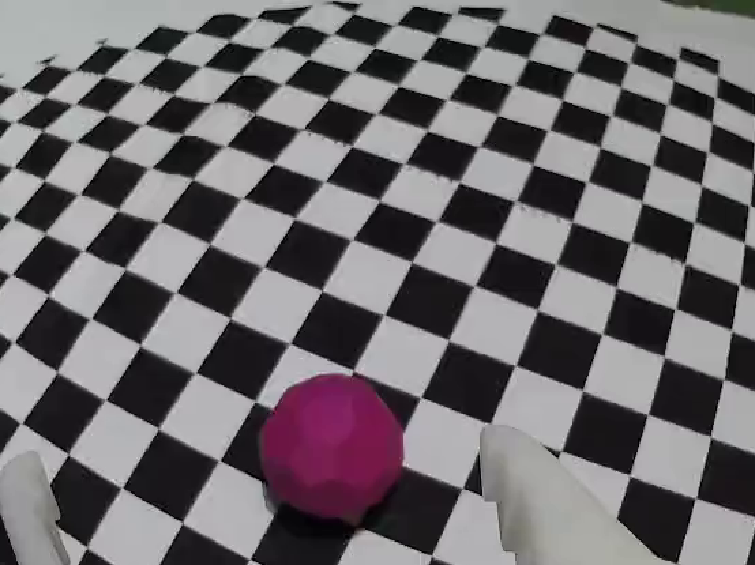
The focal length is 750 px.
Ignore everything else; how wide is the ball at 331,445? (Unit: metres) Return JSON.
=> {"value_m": 0.032}
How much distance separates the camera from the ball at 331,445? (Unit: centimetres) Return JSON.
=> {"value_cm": 15.8}
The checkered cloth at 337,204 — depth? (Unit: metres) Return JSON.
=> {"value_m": 0.236}
